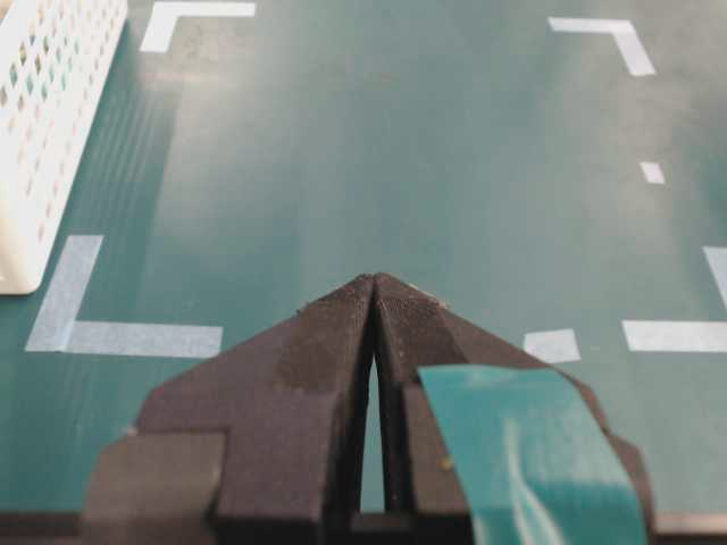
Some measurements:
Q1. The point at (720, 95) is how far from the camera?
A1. 48.2 centimeters

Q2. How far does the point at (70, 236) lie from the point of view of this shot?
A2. 37.0 centimeters

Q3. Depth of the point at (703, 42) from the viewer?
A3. 52.5 centimeters

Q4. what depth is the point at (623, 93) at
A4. 47.7 centimeters

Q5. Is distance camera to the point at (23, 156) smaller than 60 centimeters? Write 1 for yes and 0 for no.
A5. 1

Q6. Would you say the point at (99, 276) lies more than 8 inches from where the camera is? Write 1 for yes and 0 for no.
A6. 1

